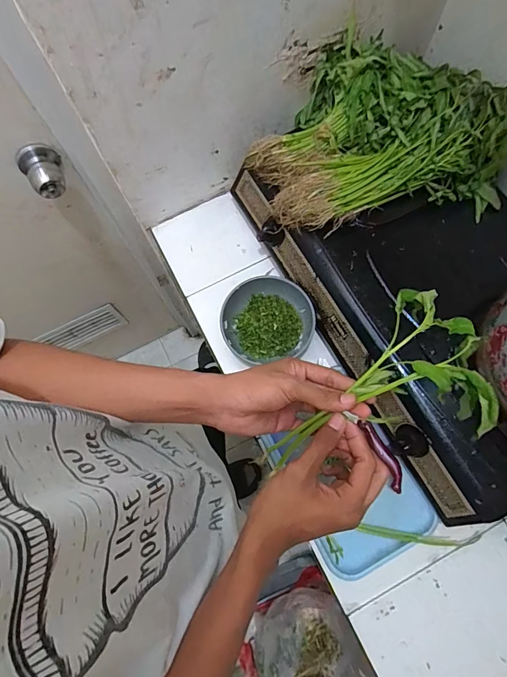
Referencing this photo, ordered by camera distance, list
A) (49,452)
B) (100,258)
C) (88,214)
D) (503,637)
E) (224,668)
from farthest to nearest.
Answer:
1. (100,258)
2. (88,214)
3. (503,637)
4. (224,668)
5. (49,452)

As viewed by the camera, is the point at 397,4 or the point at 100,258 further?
the point at 100,258

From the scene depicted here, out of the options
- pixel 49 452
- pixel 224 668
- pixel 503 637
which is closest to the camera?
pixel 49 452

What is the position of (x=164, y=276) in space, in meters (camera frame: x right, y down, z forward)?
(-0.237, -0.164, 1.043)

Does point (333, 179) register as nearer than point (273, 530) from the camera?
No

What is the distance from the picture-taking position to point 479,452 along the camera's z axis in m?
0.56

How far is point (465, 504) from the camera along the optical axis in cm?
56.3

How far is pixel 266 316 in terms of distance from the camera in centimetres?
67.9

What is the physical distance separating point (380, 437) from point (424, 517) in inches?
5.43

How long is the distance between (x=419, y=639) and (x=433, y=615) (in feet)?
0.13

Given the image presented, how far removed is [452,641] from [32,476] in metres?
0.68

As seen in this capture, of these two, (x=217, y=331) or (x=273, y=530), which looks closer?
(x=273, y=530)

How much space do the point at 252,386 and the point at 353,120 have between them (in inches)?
19.15

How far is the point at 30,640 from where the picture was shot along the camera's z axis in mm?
202

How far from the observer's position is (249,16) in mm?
514

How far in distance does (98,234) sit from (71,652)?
79.6 cm

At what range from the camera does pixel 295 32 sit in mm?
568

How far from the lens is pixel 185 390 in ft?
1.23

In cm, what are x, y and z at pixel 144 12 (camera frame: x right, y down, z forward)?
(-12.5, -37.4, 44.9)

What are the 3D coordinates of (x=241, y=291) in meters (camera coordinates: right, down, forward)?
(-0.021, -0.082, 0.689)

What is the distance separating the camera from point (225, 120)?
2.124ft

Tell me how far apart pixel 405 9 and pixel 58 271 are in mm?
864

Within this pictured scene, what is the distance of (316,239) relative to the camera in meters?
0.64
